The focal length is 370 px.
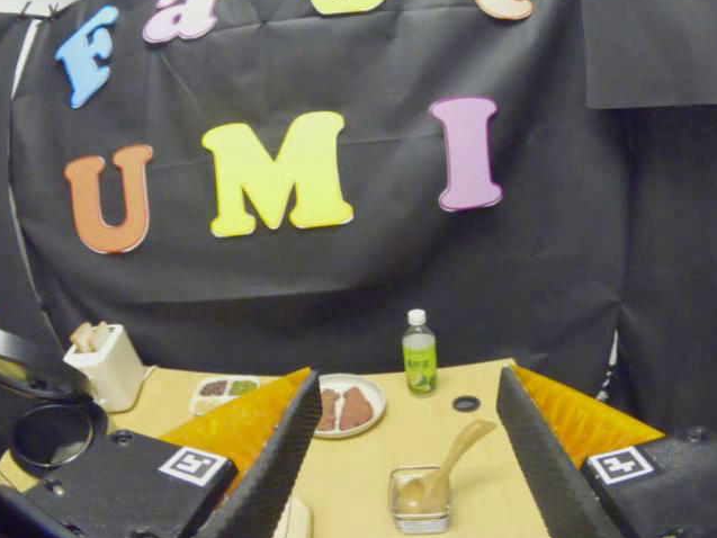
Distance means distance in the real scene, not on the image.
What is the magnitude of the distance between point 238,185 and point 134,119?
14.91 inches

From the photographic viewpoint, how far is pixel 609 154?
2.450 ft

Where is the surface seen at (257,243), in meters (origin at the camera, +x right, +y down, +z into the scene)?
(-0.257, -0.068, 0.889)

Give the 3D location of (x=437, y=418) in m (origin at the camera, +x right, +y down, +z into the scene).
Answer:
(0.141, 0.329, 0.632)

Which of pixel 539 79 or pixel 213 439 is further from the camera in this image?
pixel 539 79

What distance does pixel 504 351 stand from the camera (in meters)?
0.971

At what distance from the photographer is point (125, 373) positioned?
70.0 centimetres

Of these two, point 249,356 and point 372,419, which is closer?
point 372,419

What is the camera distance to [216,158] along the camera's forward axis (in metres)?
0.817

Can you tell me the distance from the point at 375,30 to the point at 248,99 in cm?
37.3

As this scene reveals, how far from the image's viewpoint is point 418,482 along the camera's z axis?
0.397 m

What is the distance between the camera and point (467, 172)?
2.695 feet

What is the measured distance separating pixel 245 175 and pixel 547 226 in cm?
78.5

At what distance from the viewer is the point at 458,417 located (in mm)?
622

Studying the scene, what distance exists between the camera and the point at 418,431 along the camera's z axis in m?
0.605

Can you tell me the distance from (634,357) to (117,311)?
1495 millimetres

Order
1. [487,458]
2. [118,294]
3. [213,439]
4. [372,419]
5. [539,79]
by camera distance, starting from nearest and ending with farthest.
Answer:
[213,439], [487,458], [372,419], [539,79], [118,294]
